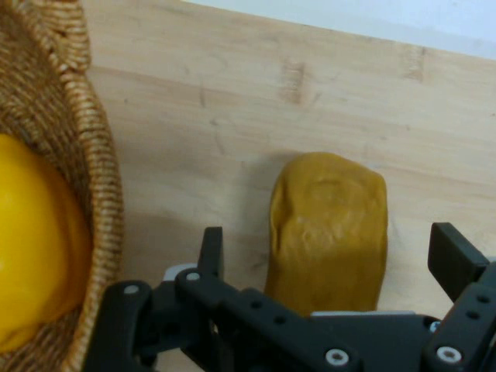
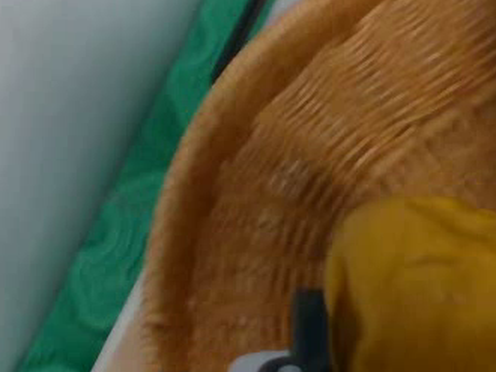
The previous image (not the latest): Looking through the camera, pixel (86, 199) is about 22.2 cm away.
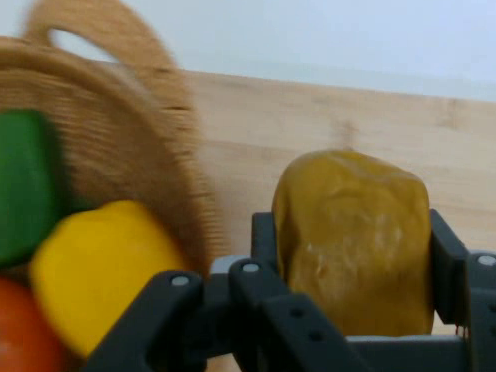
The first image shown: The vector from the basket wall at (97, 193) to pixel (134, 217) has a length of 8.0 cm.
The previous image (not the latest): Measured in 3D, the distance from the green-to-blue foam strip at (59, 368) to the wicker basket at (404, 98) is 35.0 cm.
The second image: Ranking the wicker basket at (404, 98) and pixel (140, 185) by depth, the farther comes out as pixel (140, 185).
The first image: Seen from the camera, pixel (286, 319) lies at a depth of 10.8 cm.
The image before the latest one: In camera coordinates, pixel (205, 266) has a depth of 31.2 cm.
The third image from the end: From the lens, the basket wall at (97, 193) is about 16.9 cm away.
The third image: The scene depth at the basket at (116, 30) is 27.2 cm.
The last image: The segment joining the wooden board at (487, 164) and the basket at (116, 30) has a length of 23.9 cm.
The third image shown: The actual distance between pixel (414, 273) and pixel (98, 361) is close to 9.3 cm.
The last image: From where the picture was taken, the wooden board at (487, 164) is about 37.7 cm away.
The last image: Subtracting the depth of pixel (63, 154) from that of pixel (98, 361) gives -25.0 cm.
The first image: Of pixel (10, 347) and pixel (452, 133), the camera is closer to pixel (10, 347).
